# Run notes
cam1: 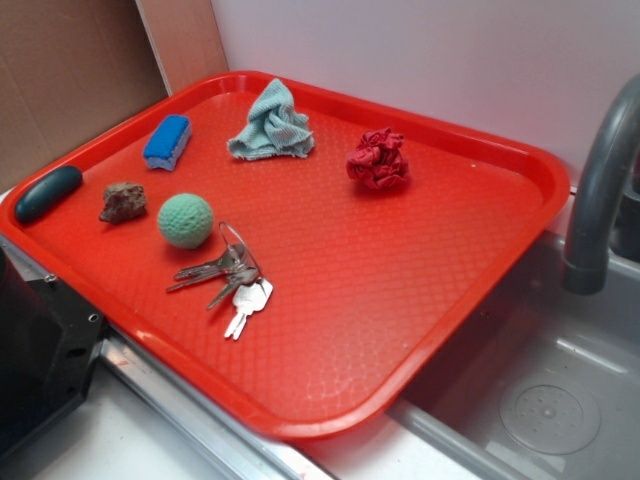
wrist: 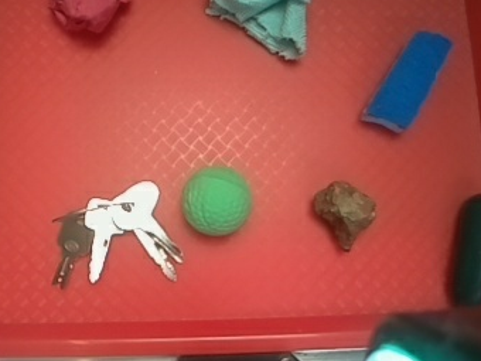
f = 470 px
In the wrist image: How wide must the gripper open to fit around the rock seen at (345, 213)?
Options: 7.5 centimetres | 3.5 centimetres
3.5 centimetres
